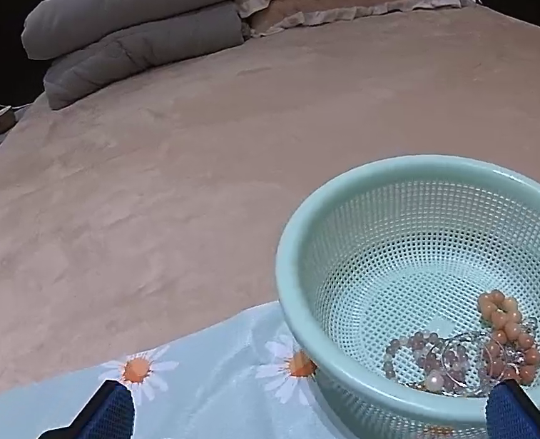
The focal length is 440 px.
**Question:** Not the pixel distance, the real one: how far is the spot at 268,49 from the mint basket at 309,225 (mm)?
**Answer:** 864 millimeters or so.

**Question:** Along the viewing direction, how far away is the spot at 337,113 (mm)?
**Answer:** It's roughly 611 millimeters from the lens.

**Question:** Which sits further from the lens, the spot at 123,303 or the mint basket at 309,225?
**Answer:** The spot at 123,303 is the farther one.

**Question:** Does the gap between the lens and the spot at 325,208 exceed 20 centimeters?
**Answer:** Yes.

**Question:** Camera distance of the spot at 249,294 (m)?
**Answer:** 0.348 meters.

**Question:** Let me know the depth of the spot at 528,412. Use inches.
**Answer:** Its depth is about 3.2 inches.

